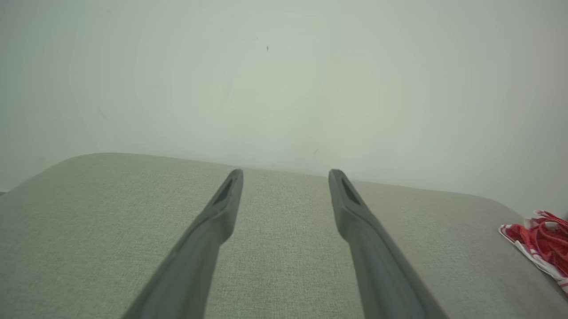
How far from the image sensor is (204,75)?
1.713 ft

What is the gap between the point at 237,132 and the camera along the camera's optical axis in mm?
584

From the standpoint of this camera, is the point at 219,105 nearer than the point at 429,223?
No

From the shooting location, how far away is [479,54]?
0.545 m

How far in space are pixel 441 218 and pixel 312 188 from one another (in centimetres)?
24.9

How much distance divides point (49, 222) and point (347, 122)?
604mm

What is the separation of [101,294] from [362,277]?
24.5 cm

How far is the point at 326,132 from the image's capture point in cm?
60.3

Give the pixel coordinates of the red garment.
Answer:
(543, 241)

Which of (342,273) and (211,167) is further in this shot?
(211,167)

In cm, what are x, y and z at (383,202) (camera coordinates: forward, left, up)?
(41.0, -19.3, -9.5)

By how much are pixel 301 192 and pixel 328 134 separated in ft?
0.870

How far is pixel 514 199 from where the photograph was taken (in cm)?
76.8

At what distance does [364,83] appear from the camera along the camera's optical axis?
55.6 centimetres

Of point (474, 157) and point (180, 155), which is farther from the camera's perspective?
point (474, 157)

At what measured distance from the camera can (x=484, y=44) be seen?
53.4cm

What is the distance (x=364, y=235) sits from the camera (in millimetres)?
69

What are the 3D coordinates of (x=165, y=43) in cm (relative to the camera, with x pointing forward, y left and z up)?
(48.7, 26.7, 25.0)
